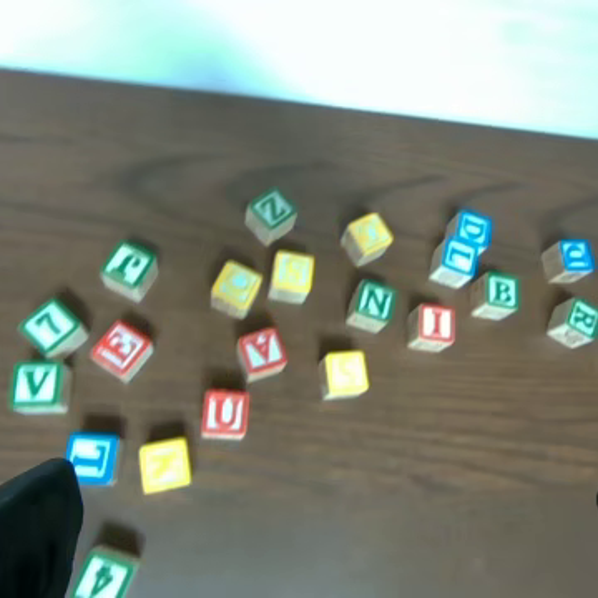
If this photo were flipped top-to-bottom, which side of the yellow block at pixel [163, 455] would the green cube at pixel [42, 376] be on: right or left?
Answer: left
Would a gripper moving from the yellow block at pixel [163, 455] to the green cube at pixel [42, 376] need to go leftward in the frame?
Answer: yes
